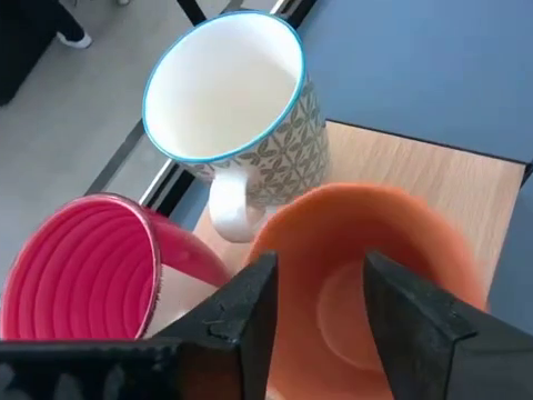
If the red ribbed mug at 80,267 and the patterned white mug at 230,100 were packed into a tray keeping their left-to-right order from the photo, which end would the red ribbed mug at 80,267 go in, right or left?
left

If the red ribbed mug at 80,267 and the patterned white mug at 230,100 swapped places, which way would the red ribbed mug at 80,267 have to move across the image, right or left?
right

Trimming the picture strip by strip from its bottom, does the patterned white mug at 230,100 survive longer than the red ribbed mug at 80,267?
yes

